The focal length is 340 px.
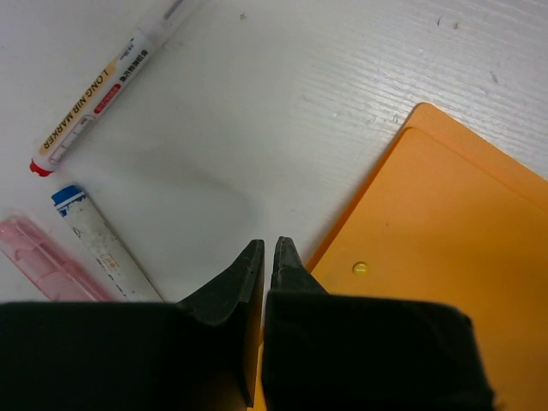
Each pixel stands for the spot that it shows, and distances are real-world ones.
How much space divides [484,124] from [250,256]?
0.130 meters

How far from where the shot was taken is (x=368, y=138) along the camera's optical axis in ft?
0.541

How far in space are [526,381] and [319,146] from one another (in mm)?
199

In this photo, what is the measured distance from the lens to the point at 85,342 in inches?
1.51

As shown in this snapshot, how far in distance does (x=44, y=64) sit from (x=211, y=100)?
0.083m

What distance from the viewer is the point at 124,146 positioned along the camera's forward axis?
0.173 metres

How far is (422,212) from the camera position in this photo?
0.175 metres

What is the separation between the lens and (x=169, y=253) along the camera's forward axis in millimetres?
193

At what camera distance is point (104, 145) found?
0.173 meters

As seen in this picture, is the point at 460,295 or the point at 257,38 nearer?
the point at 257,38

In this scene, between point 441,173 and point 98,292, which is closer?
point 441,173

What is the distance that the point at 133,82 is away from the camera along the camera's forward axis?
16.2 centimetres

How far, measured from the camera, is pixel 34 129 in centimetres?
17.2

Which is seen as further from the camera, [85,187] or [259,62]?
[85,187]

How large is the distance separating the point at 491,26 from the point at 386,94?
0.168ft

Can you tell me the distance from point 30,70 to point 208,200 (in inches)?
4.21

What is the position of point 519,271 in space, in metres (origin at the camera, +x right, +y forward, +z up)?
(0.134, 0.182, -0.034)

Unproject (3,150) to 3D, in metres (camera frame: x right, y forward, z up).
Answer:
(-0.146, 0.177, 0.032)

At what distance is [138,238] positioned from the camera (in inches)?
7.51

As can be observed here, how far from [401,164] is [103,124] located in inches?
5.98

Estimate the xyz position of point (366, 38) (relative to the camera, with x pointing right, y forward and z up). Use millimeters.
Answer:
(41, 150, 78)
